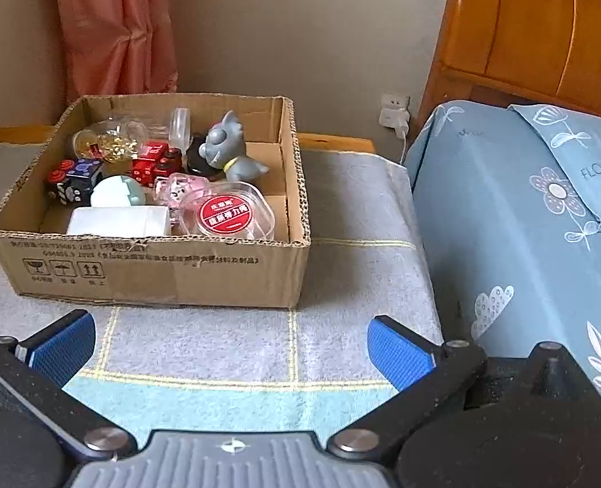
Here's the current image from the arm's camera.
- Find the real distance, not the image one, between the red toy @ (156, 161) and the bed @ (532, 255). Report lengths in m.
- 0.584 meters
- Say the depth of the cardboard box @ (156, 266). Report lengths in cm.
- 30.0 centimeters
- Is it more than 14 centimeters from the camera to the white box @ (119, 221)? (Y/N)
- Y
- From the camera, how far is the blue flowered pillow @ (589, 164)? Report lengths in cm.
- 75.5 centimeters
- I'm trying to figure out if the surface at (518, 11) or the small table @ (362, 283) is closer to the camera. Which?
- the small table @ (362, 283)
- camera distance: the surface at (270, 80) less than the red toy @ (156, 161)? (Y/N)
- N
